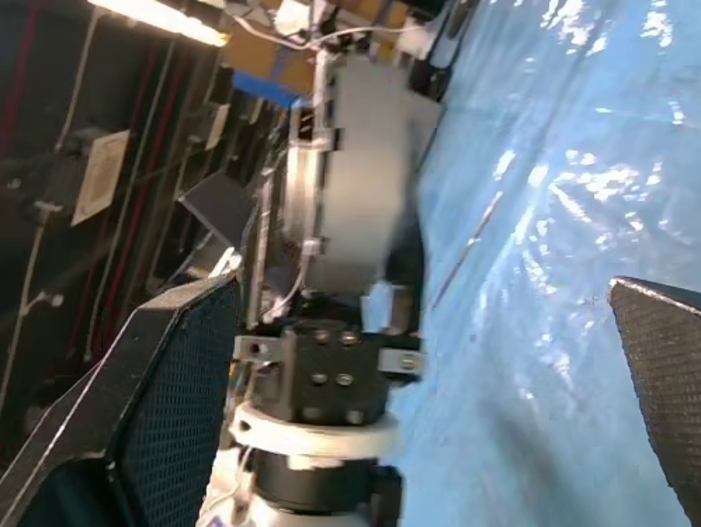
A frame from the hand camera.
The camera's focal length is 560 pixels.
The camera sees the surface at x=683, y=106 at a depth of 246 millimetres.
The camera sees the surface at x=141, y=451 at a depth of 65 millimetres.
The camera sees the surface at x=405, y=318 at a depth of 206 millimetres.
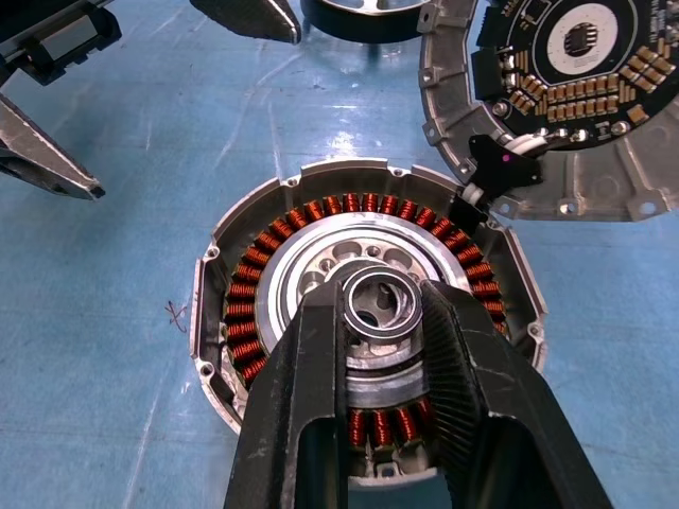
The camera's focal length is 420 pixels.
The camera sees the surface at x=492, y=293 at a depth of 116 millimetres.
The camera sees the surface at x=47, y=143 at a depth of 98 millimetres.
The camera sees the surface at x=471, y=199 at a depth of 126 millimetres.
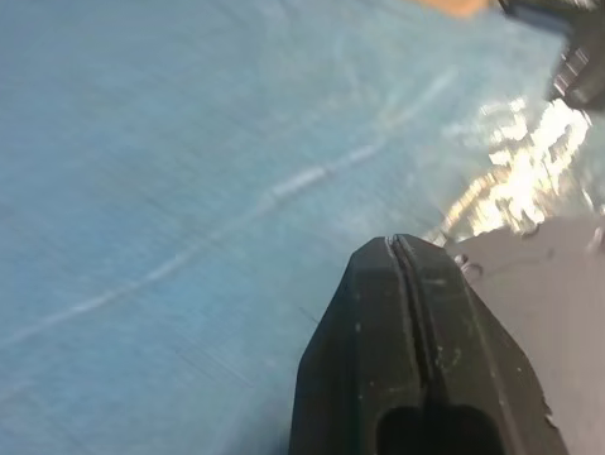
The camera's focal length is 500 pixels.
The camera sees the surface at x=202, y=286 at a depth of 168 millimetres.
The camera sees the surface at x=27, y=421 at a depth of 126 millimetres.
The camera sees the surface at x=267, y=53 at a depth of 316 millimetres.
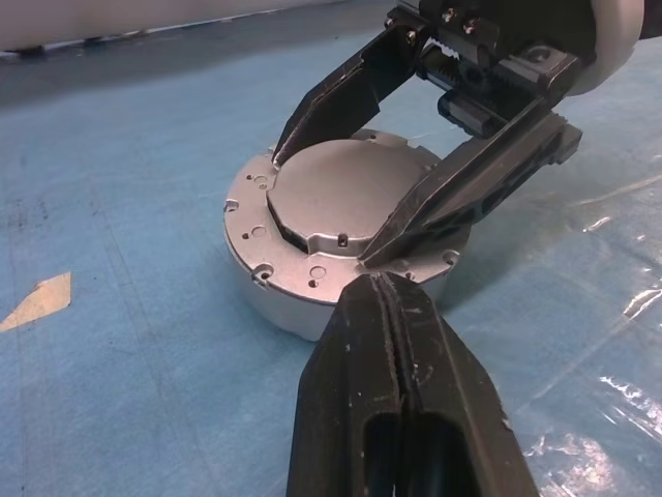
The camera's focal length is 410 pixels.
The camera sees the surface at x=168, y=221 at a depth of 217 millimetres.
The camera sees the surface at x=94, y=242 at a depth of 206 millimetres.
The camera sees the surface at x=445, y=177 at a depth of 122 millimetres.
